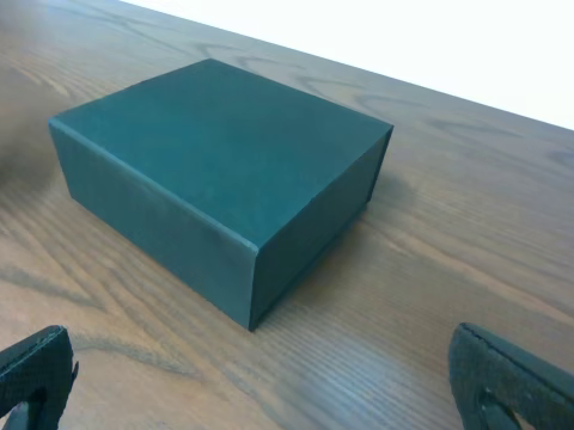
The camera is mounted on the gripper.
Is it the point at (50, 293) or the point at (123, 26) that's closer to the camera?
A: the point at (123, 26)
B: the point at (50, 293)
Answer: B: the point at (50, 293)
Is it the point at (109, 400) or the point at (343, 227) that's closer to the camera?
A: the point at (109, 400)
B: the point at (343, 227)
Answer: A: the point at (109, 400)
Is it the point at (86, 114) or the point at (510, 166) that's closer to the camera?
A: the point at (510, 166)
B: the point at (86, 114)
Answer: B: the point at (86, 114)
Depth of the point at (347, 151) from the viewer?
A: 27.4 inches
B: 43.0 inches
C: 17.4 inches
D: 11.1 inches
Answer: D: 11.1 inches
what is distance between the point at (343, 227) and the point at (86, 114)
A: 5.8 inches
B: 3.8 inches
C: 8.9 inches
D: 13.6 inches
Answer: C: 8.9 inches
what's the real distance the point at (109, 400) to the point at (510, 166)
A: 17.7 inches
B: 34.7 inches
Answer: A: 17.7 inches
